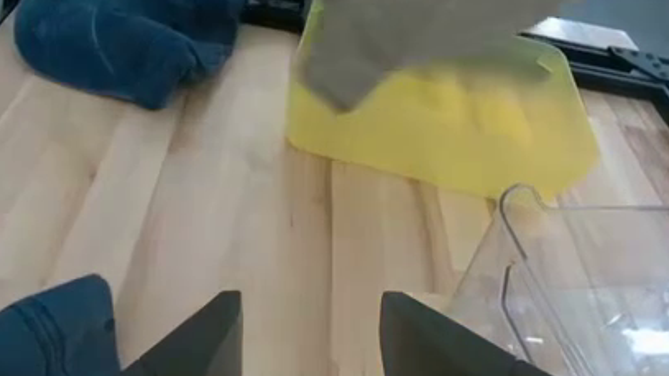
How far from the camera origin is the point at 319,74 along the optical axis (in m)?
0.352

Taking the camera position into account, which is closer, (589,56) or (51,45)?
(51,45)

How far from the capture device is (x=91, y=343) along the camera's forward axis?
26.1cm

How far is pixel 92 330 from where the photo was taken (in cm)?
26.4

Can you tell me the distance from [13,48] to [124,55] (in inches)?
4.91

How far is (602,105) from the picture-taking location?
2.129 feet

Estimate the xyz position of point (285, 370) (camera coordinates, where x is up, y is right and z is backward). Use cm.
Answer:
(-11.0, -3.0, -31.6)

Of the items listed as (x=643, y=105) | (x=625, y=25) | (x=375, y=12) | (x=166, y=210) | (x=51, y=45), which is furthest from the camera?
(x=625, y=25)

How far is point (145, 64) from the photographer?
1.474ft

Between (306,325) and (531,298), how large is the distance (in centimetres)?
13.5

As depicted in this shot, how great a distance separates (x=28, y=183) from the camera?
368 millimetres

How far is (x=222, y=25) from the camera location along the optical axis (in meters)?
0.542

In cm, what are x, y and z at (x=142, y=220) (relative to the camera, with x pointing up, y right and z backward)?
(-2.3, -13.8, -36.9)

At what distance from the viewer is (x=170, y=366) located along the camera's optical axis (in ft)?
0.222

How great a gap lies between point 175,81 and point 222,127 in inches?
2.21

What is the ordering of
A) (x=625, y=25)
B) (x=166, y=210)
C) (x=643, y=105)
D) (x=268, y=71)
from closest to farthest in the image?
(x=166, y=210) → (x=268, y=71) → (x=643, y=105) → (x=625, y=25)

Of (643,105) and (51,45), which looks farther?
(643,105)

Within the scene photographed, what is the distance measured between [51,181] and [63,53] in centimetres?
14.1

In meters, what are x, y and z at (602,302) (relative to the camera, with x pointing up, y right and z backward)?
(-0.088, 0.201, -0.425)

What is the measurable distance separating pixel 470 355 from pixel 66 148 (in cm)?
40.1

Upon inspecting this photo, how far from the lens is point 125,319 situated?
12.30 inches

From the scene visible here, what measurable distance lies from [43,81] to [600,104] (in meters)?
0.591

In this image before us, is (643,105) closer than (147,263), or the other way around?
(147,263)
